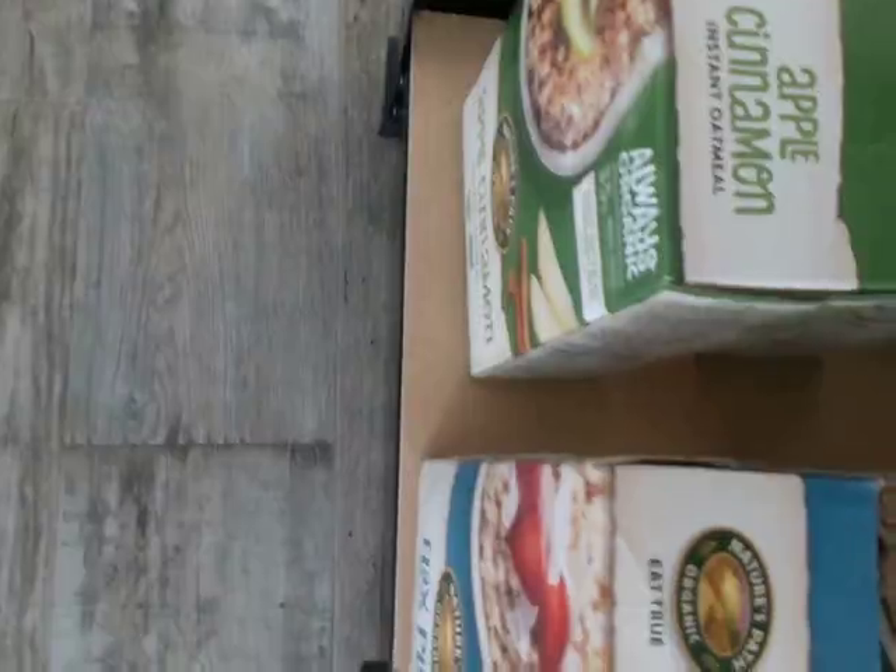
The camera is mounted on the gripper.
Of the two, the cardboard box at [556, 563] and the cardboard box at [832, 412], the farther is the cardboard box at [832, 412].
